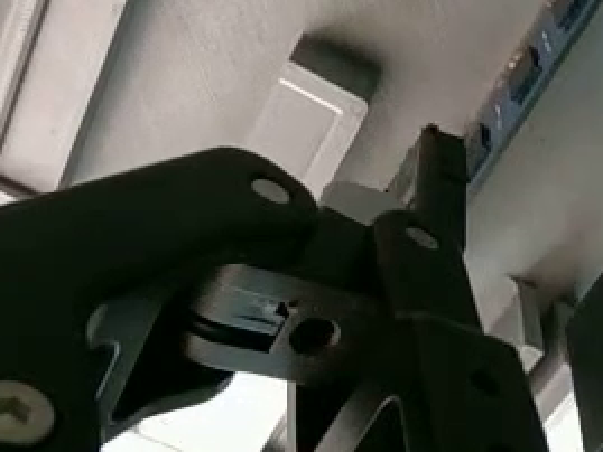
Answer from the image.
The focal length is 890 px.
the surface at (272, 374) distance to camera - 116 mm
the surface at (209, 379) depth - 110 mm
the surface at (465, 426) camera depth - 83 mm
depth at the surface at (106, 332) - 90 mm
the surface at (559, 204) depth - 186 mm
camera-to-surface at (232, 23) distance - 180 mm
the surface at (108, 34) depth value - 176 mm
